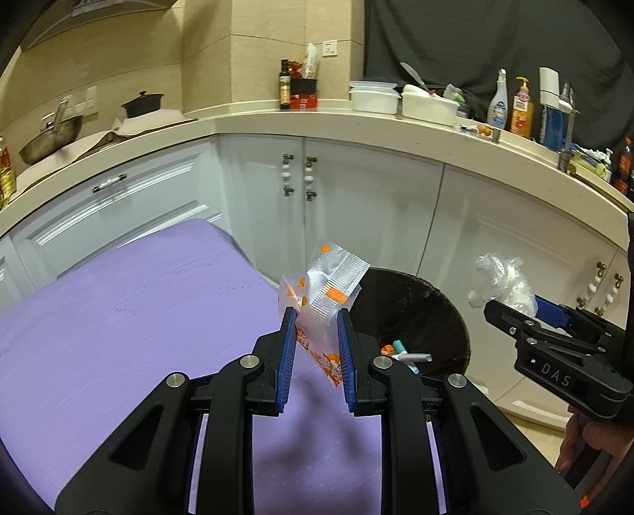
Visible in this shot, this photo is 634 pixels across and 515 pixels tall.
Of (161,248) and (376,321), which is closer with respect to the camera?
(161,248)

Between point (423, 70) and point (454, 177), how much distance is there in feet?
2.345

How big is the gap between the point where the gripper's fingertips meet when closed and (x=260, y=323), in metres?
0.123

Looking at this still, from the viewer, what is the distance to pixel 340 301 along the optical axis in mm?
121

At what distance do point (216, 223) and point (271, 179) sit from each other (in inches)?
14.08

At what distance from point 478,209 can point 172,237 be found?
55.7 cm

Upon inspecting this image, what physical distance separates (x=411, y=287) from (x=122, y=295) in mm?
458

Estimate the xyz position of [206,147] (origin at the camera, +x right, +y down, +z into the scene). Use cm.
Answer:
(-39.1, -38.3, 73.3)

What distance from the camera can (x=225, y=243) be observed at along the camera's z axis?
0.359 metres

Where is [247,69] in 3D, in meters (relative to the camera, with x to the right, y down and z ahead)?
(-0.291, -0.763, 0.754)

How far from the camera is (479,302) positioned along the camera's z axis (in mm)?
156

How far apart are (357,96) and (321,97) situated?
38.8cm

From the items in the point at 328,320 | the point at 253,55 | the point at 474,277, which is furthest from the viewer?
the point at 253,55

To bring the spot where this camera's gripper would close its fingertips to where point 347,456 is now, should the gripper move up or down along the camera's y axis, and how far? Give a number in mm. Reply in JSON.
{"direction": "down", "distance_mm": 110}

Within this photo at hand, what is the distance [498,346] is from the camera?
0.455 m

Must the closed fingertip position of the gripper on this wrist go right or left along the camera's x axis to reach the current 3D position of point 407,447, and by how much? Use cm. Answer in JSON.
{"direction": "right", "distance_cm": 2.2}

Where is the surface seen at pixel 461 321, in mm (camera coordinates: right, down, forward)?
(217, 99, 316)

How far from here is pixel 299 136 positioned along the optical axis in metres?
0.556

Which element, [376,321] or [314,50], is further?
[314,50]

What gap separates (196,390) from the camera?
2.69 inches

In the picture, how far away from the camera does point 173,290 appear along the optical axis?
26.4 cm

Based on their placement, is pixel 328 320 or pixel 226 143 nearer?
pixel 328 320

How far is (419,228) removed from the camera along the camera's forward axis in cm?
49.0

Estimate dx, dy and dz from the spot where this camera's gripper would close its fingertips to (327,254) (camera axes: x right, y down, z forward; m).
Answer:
(0.005, -0.036, 0.005)

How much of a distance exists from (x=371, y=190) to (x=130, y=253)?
49.7 cm

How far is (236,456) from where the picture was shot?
1.62 inches

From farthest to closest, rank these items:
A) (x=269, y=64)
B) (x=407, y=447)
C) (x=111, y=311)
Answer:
(x=269, y=64), (x=111, y=311), (x=407, y=447)
